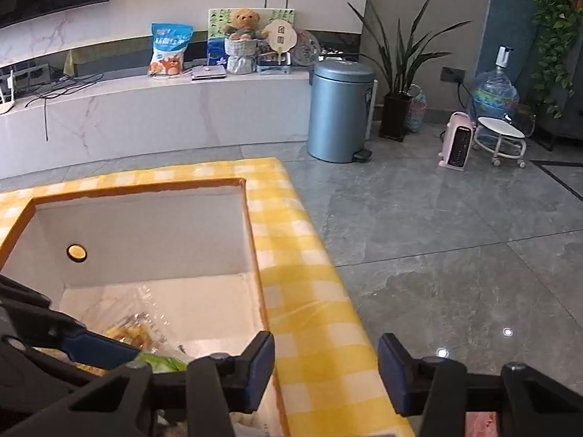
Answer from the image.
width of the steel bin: 0.25 metres
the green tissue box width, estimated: No green tissue box in this image
